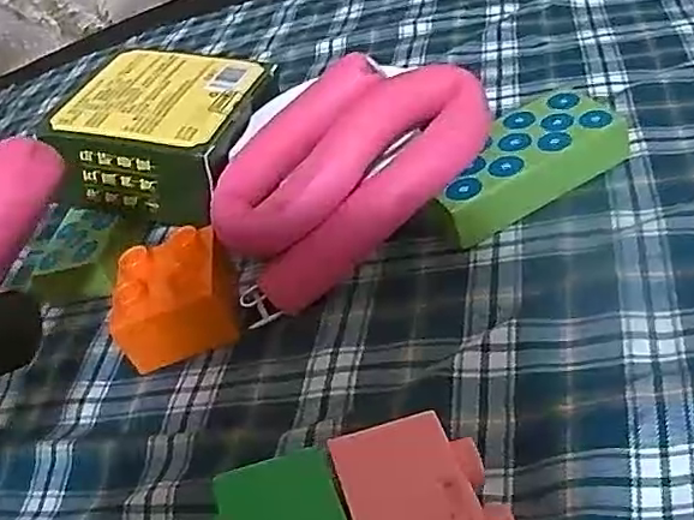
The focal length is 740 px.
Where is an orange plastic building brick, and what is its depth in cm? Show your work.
Position in the image: (172, 309)
Edge pixels: (109, 319), (233, 276)
Span in pixels = √((233 − 109)² + (319 − 276)²) = 131 px
Real span ≈ 3.6 cm
Distance from the camera = focal length × real span ÷ span in pixels = 740 × 3.6 ÷ 131 = 20.3 cm
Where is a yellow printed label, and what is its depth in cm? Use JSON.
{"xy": [151, 97], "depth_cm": 22.7}
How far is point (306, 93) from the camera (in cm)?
19.3
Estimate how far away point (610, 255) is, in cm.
17.6
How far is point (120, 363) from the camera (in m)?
0.205
